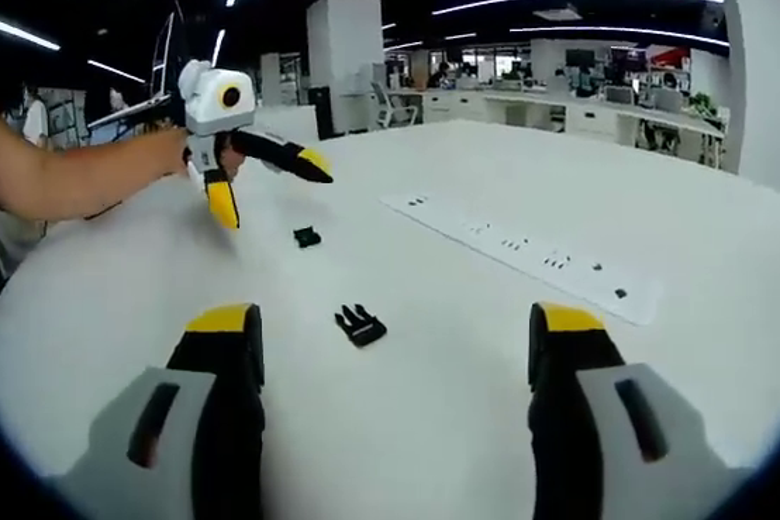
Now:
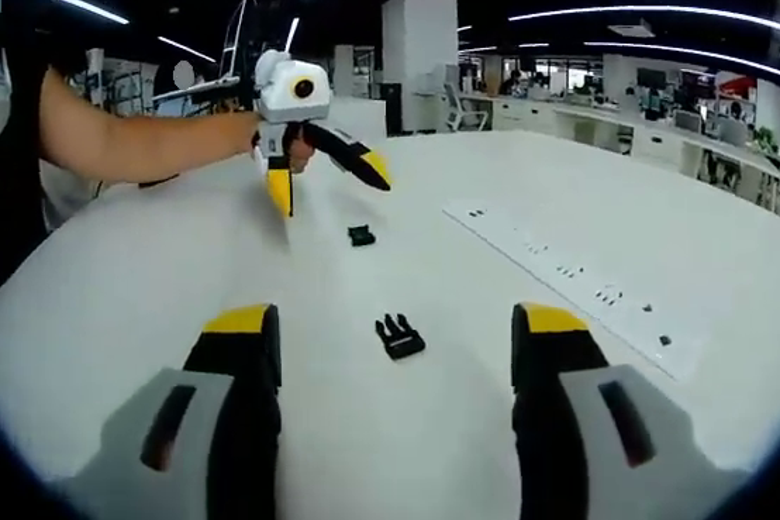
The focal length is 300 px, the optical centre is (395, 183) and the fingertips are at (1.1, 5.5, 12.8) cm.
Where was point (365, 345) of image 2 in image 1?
[328, 337]
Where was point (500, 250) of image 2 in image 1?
[442, 232]
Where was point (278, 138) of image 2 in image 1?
[209, 151]
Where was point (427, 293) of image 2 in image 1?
[377, 283]
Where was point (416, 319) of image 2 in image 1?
[373, 308]
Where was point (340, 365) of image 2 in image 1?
[308, 360]
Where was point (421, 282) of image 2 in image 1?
[371, 273]
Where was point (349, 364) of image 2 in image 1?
[315, 354]
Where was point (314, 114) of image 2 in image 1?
[242, 122]
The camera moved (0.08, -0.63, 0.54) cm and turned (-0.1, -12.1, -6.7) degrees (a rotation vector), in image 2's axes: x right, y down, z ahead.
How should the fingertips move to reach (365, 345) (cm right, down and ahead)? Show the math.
Match in image 1: (328, 337)
Lens distortion: too large to triangulate
Depth ~ 15.1 cm
Right of the camera ~ -1.7 cm
Down from the camera ~ 9.2 cm
Offset = (right, down, depth) - fingertips = (-1.7, 9.2, 15.1) - (1.1, 5.5, 12.8) = (-2.8, 3.7, 2.3) cm
Is that point where the fingertips would close? no
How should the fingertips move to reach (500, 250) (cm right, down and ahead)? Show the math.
Match in image 1: (442, 232)
Lens distortion: small
Corrected for the turn = (442, 232) rotated by (0.1, 12.1, 6.7) degrees = (503, 243)
Shift in y = 243 - 250 = -7 px, too small to triangulate
Depth ~ 24.6 cm
Right of the camera ~ 9.2 cm
Down from the camera ~ 5.8 cm
Offset = (right, down, depth) - fingertips = (9.2, 5.8, 24.6) - (1.1, 5.5, 12.8) = (8.1, 0.3, 11.8) cm
Is that point where the fingertips would close? no
